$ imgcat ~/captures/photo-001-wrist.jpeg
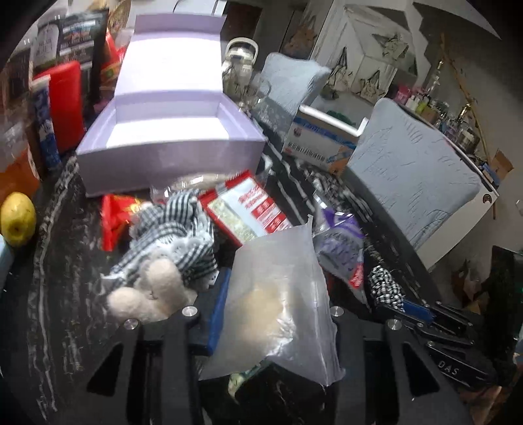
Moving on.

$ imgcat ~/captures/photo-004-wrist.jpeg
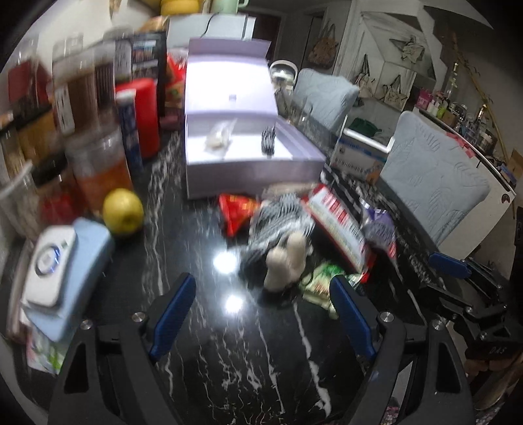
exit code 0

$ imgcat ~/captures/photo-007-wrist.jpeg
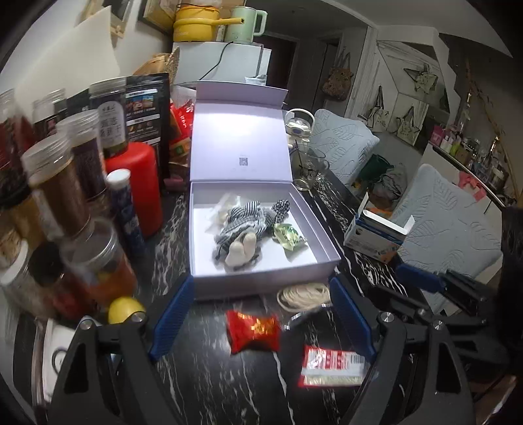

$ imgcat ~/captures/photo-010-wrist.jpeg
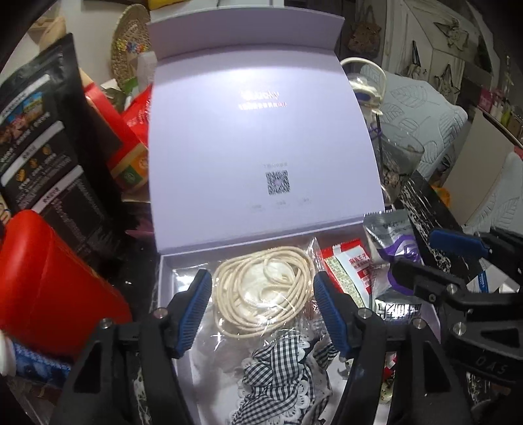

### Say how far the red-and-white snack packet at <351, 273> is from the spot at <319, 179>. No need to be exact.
9 centimetres

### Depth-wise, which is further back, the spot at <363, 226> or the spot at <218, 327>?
The spot at <363, 226>

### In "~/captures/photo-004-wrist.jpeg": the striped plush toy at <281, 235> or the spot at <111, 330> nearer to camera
The spot at <111, 330>

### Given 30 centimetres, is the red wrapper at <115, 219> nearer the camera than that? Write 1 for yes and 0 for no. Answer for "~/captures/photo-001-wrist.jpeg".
1

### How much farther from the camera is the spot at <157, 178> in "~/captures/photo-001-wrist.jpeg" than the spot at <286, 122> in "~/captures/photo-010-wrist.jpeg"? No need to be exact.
3 centimetres

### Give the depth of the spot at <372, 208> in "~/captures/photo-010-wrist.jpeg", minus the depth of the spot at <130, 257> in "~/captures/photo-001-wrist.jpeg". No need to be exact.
8 centimetres

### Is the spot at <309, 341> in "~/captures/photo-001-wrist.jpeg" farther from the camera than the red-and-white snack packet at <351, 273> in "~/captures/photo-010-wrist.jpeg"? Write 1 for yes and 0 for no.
0

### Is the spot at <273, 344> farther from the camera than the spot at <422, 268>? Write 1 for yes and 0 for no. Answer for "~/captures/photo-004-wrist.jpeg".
0

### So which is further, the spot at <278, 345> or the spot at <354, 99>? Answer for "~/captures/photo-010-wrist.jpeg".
The spot at <354, 99>

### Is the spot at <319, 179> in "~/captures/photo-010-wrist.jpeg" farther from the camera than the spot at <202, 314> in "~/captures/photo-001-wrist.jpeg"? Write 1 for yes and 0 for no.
1

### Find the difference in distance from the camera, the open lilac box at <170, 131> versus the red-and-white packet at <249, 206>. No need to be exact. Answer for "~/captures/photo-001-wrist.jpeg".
14 centimetres

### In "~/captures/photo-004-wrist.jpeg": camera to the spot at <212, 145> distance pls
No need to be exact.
38 centimetres

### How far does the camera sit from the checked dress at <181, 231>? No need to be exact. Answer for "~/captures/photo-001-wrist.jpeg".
11 centimetres

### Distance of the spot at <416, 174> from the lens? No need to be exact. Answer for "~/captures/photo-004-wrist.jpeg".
53 centimetres

